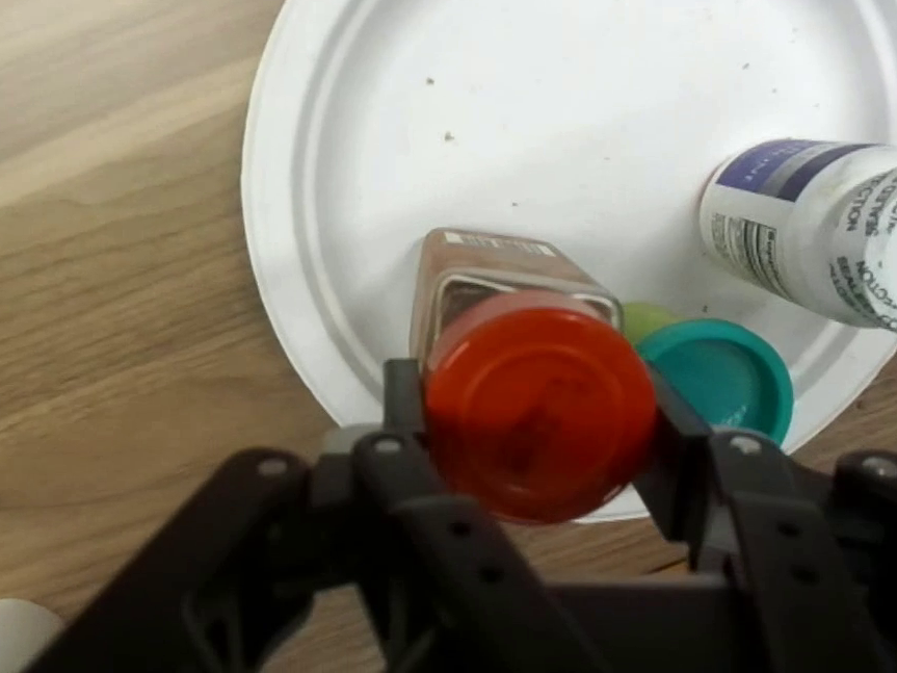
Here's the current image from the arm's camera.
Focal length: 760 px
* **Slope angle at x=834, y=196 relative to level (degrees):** 83
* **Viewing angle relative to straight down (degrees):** 19
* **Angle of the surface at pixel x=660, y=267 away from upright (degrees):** 89
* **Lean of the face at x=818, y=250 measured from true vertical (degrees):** 6
